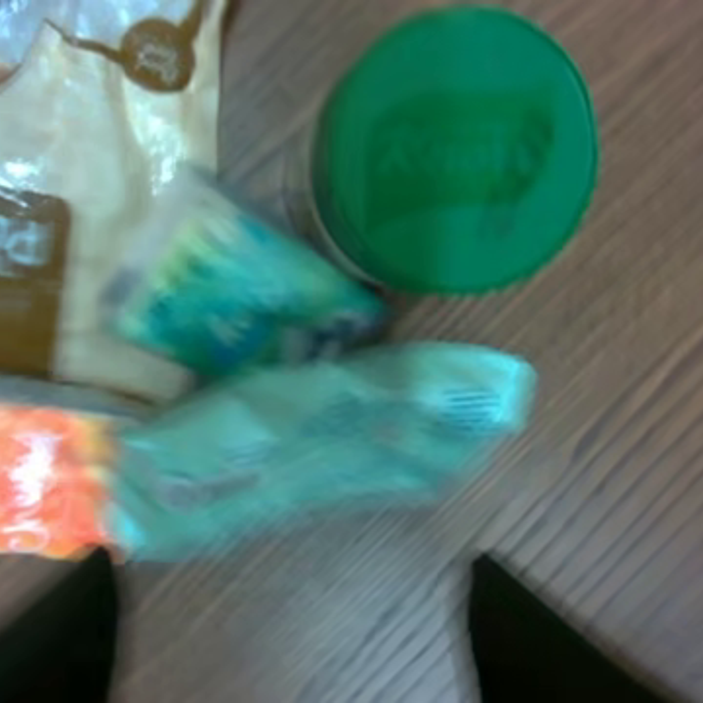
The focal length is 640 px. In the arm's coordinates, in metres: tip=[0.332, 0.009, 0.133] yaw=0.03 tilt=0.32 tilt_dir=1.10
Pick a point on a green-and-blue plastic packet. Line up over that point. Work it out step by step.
Green-and-blue plastic packet: pixel (227, 299)
Going straight down, the gripper lands at: (248, 387)
Offset right in the image ≈ -0.008 m
Offset up in the image ≈ 0.033 m
Image right, in the arm's axes = (cos(yaw), sin(yaw)) = (cos(0.03), sin(0.03)) = (1.000, 0.030)
Image up, in the arm's axes = (-sin(yaw), cos(yaw)) = (-0.030, 1.000)
Move = offset right * image right + offset up * image up = -0.008 * (1.000, 0.030) + 0.033 * (-0.030, 1.000) = (-0.009, 0.033) m
Goal = tip + move = (0.332, 0.009) + (-0.009, 0.033) = (0.323, 0.042) m
Distance to move = sqrt((-0.009)^2 + 0.033^2) = 0.034 m
Lined up to begin with (within 0.02 m)? 0.034 >= 0.02, so no
